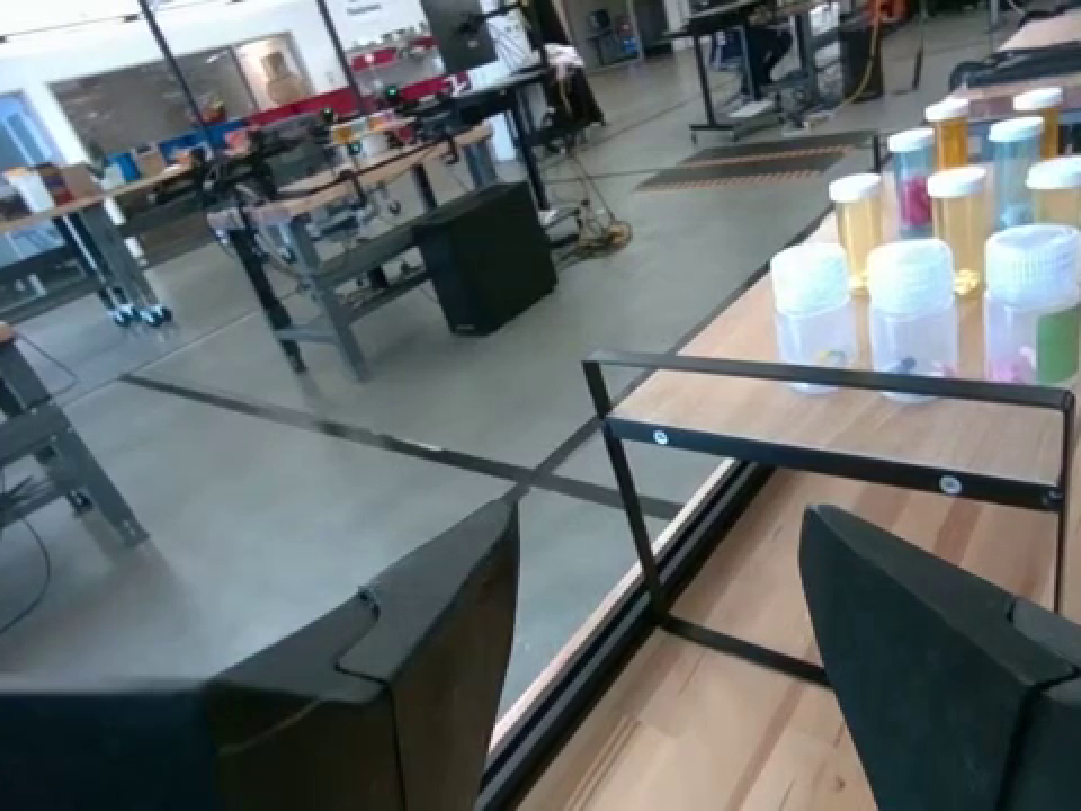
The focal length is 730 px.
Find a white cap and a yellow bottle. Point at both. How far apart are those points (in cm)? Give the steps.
White cap: pixel (910, 262), depth ≈ 28.3 cm
Yellow bottle: pixel (947, 113), depth ≈ 47.7 cm
Offset across the image ≈ 17.4 cm
Depth offset = 47.7 - 28.3 = 19.4 cm
Straight-line distance = sqrt(offset across the image^2 + depth offset^2) = sqrt(17.4^2 + 19.4^2) = 26.1 cm
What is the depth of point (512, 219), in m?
3.266
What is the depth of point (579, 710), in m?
0.381
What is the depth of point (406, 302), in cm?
399.3
